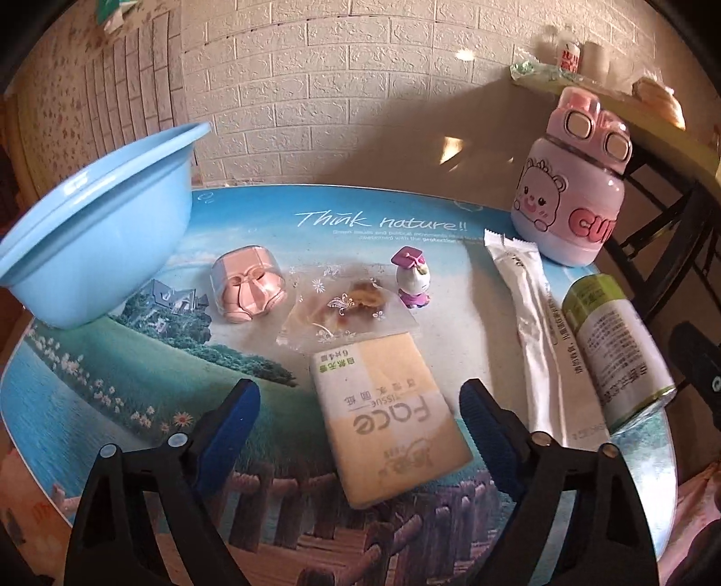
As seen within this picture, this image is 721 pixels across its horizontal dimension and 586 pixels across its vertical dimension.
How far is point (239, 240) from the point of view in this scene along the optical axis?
0.680ft

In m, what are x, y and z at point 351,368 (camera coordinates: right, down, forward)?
(-0.003, 0.024, 0.107)

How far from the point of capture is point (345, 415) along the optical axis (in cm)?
9.4

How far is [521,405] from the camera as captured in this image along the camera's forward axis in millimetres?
118

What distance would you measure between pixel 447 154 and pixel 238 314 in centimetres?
69.1

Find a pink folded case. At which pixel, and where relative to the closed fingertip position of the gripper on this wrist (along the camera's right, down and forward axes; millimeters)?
(248,289), offset (-57, -43, 5)

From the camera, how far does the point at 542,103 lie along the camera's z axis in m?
0.443

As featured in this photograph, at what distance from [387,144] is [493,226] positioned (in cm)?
51.6

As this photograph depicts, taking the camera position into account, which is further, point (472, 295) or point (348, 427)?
point (472, 295)

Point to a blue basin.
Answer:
(90, 235)

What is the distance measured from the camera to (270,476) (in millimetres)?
93

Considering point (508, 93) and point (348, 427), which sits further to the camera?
point (508, 93)

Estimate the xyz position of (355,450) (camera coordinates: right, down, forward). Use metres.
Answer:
(-0.001, 0.049, 0.086)

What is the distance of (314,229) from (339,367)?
0.478 feet

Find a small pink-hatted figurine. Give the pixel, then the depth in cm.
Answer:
[412, 280], 14.3 cm

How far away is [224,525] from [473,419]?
0.110m

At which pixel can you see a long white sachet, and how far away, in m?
(536,325), 0.134 m

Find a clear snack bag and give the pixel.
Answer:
[347,311]

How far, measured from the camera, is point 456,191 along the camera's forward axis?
69.5cm

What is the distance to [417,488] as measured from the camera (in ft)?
0.303

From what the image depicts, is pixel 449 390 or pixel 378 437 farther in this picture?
pixel 449 390

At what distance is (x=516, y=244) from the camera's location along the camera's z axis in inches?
7.87
